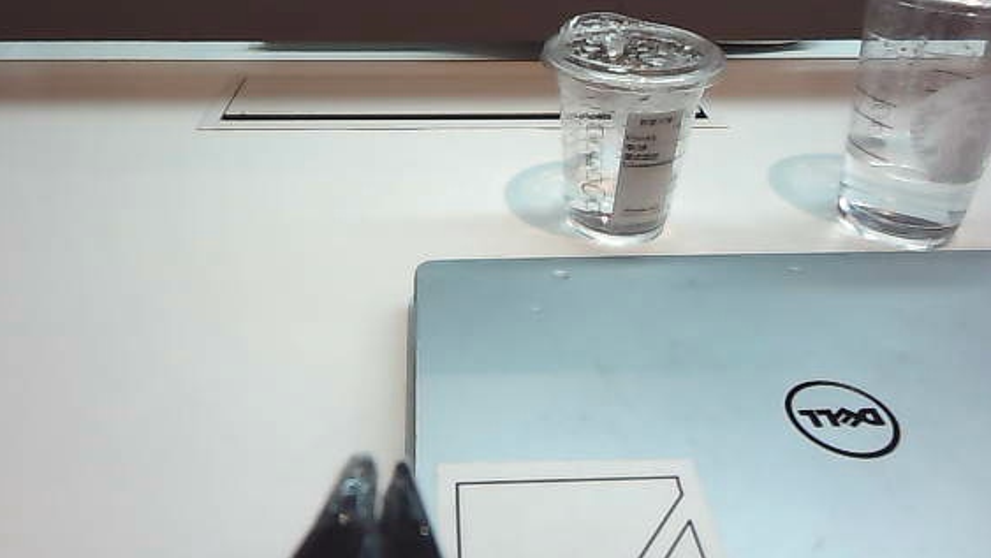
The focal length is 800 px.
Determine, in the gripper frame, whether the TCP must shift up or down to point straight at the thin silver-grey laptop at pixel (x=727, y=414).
You'd move down.
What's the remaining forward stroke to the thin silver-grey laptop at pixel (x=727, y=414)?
Estimated 15.9 centimeters.
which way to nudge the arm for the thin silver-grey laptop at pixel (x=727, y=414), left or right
The answer is right.
